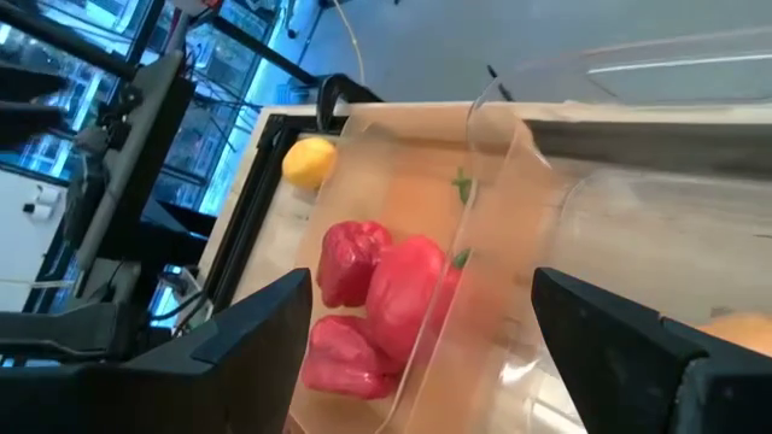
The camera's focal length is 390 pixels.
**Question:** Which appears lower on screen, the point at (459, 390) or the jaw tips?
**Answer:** The point at (459, 390) is lower in the 2D image.

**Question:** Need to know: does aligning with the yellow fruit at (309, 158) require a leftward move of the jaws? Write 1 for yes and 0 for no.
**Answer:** 1

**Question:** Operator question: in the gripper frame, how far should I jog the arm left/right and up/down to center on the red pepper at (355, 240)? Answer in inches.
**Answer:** To line the gripper up with the red pepper at (355, 240) in its own frame, it should move 1.7 inches left and 3.0 inches down.

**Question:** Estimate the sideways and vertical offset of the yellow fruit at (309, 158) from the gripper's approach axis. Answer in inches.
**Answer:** Move the gripper 4.3 inches left and 1.5 inches down.

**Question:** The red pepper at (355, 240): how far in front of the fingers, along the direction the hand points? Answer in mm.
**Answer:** Around 207 millimeters to go.

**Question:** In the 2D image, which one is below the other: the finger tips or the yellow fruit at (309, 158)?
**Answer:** The finger tips appear below the yellow fruit at (309, 158) in the 2D image.

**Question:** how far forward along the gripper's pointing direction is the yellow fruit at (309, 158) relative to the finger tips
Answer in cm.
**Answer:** Roughly 35.1 centimeters.

